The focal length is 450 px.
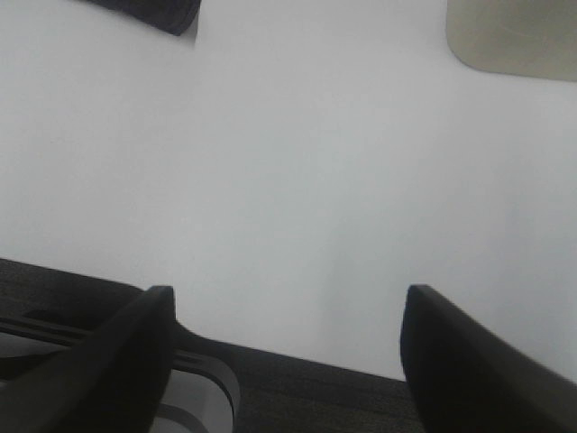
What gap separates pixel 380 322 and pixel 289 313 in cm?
6.0

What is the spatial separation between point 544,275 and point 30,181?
35.1 cm

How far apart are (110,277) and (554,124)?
0.32 m

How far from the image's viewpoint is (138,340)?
0.306 ft

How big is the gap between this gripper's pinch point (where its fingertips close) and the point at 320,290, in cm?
18.3

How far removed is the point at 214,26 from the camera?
321mm

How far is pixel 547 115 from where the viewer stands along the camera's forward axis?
0.32 meters

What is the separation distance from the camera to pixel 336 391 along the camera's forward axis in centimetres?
92.9

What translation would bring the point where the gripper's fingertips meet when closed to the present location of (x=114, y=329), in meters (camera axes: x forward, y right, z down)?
(-0.029, -0.035, -0.005)

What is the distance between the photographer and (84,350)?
84 millimetres

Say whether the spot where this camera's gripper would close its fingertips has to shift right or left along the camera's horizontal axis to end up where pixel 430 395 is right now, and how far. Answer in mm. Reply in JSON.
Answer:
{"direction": "right", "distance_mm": 32}

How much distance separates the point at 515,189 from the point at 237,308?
0.21 metres

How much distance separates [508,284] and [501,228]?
38 mm

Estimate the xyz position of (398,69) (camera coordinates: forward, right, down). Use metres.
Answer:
(0.321, 0.078, -0.094)

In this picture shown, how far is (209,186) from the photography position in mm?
307

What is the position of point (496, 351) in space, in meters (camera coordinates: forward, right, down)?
(0.085, 0.039, 0.028)

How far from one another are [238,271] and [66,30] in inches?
8.13

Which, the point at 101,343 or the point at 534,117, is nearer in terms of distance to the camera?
the point at 101,343

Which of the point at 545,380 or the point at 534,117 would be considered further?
the point at 534,117

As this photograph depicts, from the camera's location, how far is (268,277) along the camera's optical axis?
0.30 metres

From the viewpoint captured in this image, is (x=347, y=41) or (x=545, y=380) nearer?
(x=545, y=380)

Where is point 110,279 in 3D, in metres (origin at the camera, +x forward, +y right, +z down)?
(0.299, -0.118, 0.052)

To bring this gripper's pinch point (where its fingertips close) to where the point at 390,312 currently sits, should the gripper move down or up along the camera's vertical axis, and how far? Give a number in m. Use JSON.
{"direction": "down", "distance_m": 0.043}

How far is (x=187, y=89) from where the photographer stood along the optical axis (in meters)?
0.32

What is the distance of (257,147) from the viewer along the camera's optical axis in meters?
0.31
